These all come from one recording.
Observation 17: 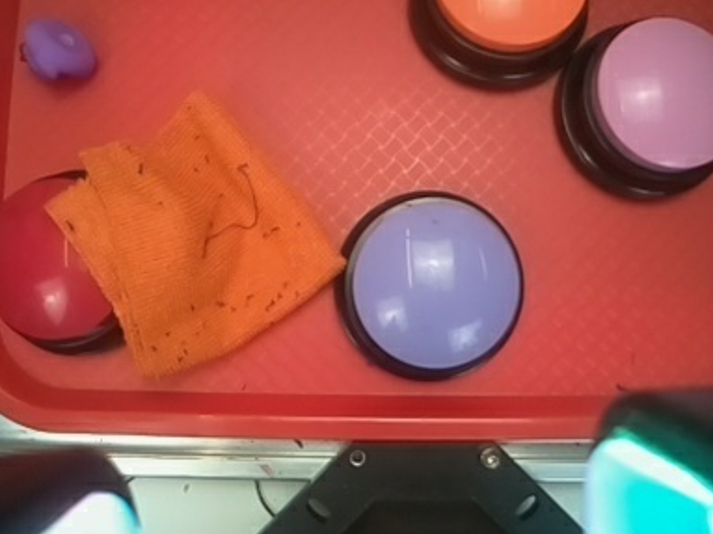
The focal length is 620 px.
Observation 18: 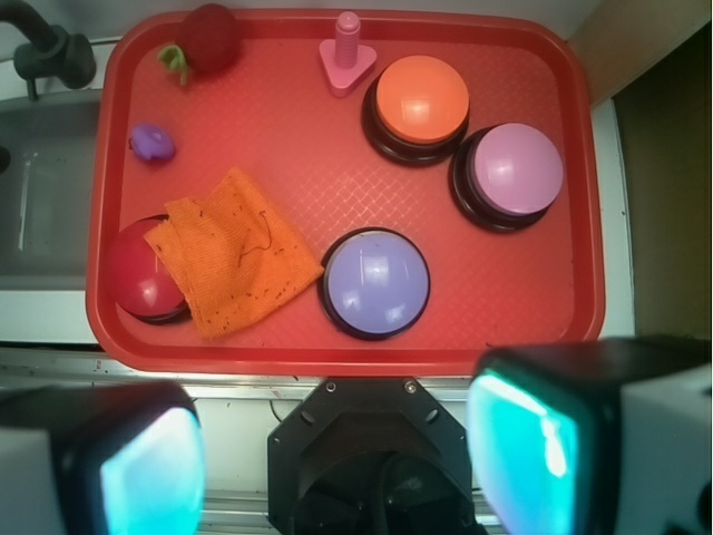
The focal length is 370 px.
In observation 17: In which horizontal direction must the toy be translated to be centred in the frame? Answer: Right
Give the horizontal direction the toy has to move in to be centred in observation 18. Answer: Right
